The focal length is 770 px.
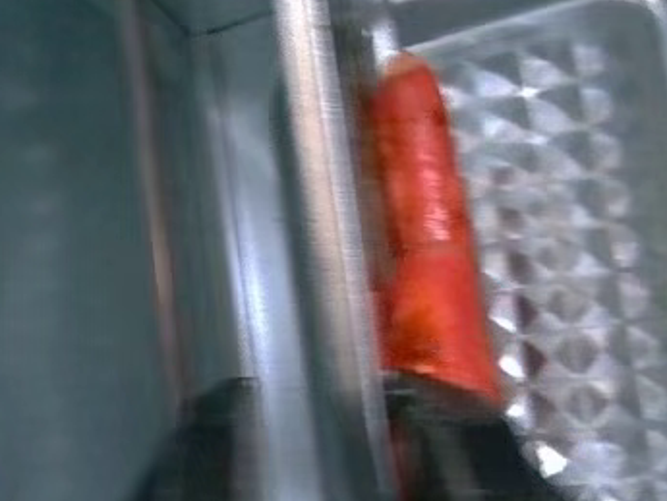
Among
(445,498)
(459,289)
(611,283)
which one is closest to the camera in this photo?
(445,498)

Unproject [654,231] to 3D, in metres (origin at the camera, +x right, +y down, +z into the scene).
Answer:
(0.089, -0.005, 0.228)

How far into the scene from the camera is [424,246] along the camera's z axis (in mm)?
124

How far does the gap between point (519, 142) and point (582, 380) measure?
0.071 m

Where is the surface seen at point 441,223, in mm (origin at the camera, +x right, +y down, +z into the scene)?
(17, -4, 129)

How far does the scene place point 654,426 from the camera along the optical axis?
21.7cm

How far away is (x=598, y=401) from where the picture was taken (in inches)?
8.65

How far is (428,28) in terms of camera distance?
0.801 feet

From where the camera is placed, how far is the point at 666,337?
221mm

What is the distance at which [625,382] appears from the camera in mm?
219

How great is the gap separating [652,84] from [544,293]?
0.220 ft

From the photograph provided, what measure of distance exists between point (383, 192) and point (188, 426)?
66 mm

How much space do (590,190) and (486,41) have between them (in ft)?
0.179

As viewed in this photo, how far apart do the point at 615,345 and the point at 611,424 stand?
0.022 meters

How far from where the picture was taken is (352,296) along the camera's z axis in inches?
3.65

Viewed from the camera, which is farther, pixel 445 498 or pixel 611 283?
pixel 611 283

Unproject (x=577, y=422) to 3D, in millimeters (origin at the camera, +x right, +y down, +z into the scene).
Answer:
(68, 49, 221)

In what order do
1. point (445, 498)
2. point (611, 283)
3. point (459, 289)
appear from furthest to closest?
point (611, 283)
point (459, 289)
point (445, 498)

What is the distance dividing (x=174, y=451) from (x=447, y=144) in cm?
8.8

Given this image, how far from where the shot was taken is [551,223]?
0.231 m

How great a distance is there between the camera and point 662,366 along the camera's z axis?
0.219m

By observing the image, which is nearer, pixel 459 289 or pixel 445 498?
pixel 445 498
